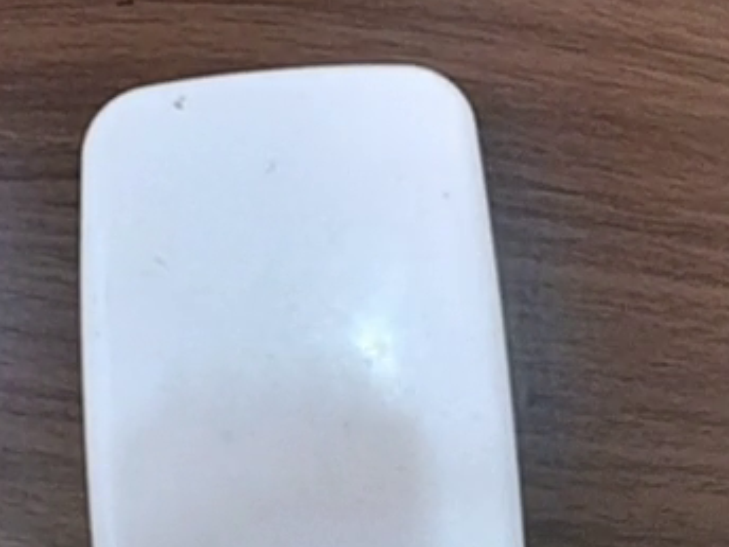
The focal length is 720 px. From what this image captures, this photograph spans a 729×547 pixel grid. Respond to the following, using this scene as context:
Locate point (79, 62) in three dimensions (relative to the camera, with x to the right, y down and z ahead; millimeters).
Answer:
(-48, -36, 112)

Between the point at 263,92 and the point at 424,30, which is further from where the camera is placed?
the point at 424,30

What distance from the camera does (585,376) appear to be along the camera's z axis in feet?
0.340

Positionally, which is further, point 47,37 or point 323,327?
point 47,37

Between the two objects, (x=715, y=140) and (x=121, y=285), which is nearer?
(x=121, y=285)

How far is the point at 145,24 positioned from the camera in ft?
0.376

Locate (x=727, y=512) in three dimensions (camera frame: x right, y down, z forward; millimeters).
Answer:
(58, 36, 99)

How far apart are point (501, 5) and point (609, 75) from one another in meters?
0.022

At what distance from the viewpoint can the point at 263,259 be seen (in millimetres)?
88

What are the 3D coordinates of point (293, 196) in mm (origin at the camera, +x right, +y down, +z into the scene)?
(-9, -10, 91)

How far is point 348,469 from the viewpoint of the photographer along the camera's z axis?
0.082 meters

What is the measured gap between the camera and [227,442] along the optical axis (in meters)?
0.082

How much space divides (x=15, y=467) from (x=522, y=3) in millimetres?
113

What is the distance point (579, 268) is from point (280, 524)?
0.059 m

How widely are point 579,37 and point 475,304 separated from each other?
2.31 inches

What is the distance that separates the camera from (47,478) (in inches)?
3.78

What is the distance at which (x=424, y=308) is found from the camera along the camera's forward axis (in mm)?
88

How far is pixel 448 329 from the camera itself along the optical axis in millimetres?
87

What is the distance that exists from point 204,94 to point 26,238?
38 mm

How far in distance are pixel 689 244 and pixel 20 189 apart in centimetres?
10.9

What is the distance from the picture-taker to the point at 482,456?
0.084 meters
